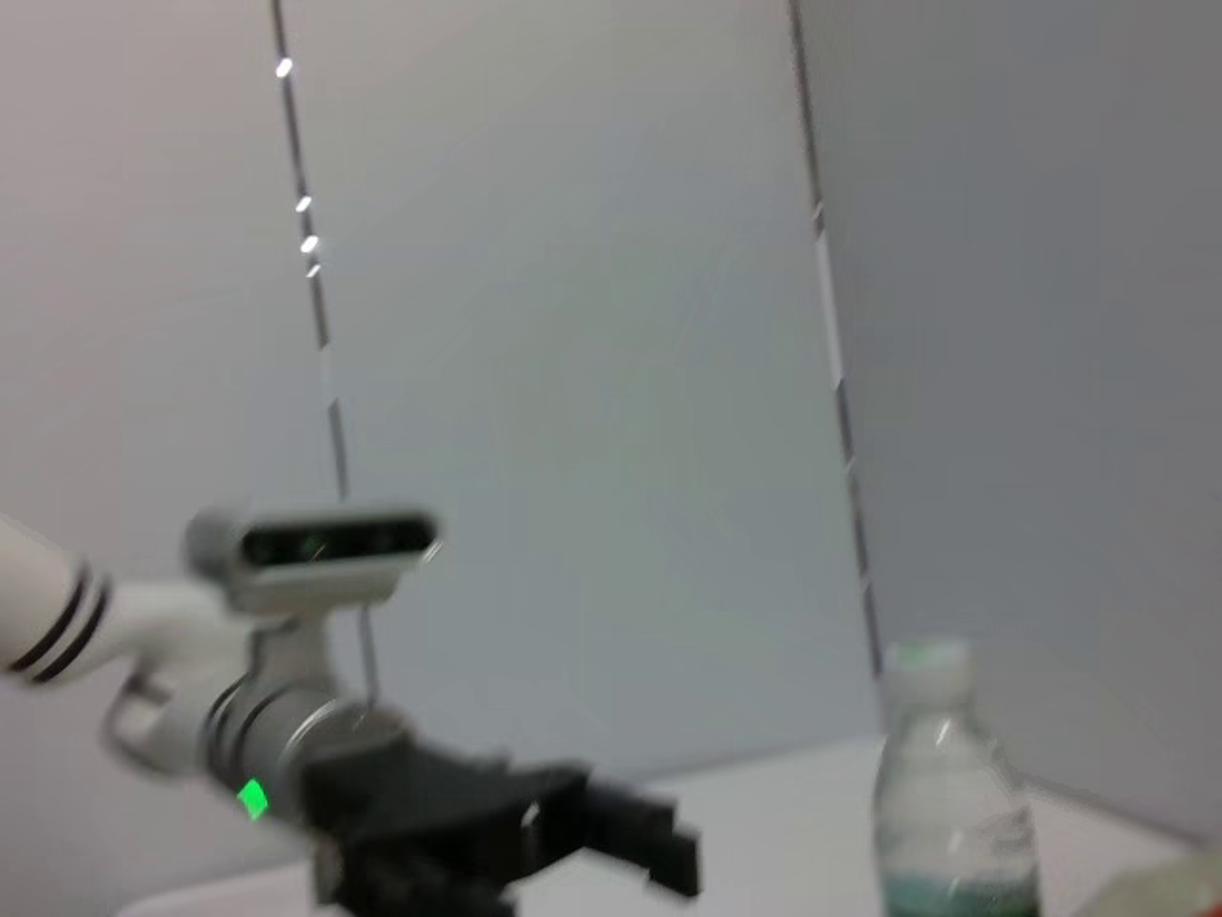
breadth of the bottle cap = 3.3 centimetres
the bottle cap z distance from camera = 43.1 centimetres
